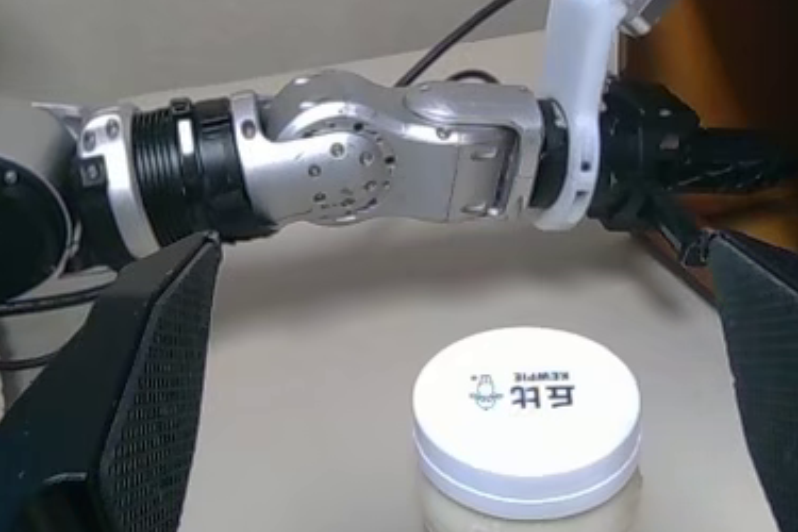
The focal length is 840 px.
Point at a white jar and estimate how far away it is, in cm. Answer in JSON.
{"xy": [526, 413], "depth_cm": 21.2}
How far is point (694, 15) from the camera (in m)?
0.409
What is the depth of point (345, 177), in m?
0.319
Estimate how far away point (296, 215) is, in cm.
32.5
